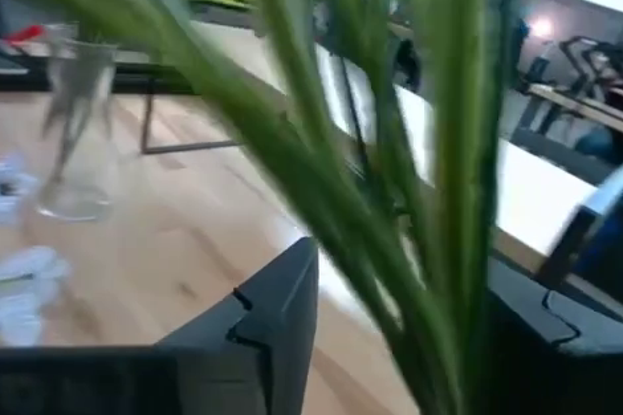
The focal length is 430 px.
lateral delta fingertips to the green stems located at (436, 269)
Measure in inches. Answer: right: 0.2
